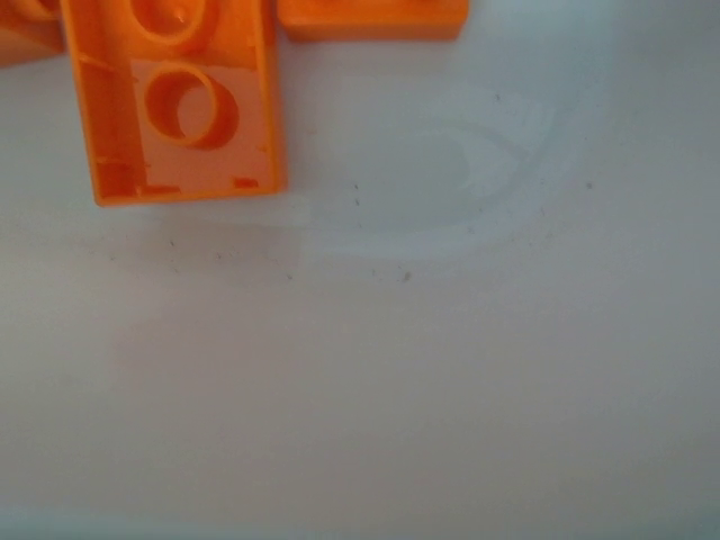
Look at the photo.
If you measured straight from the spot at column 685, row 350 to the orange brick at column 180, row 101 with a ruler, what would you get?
Approximately 111 millimetres
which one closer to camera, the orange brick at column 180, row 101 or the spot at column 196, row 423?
The orange brick at column 180, row 101
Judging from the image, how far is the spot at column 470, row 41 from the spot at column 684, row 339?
Approximately 73 millimetres
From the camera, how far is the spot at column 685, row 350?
Approximately 89 millimetres
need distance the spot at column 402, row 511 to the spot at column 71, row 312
Approximately 88 millimetres
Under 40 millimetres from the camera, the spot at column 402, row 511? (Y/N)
N
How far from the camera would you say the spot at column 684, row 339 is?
Approximately 89 millimetres
